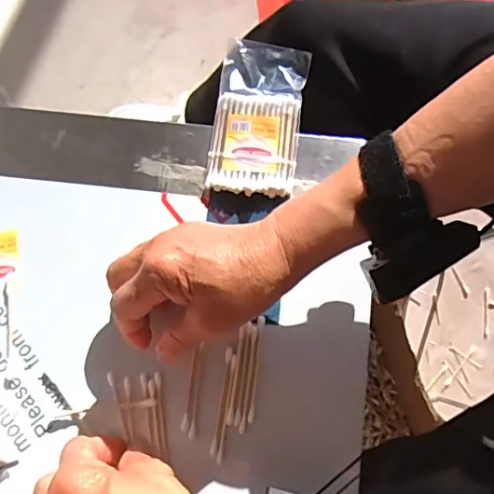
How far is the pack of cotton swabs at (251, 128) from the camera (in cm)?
39.8
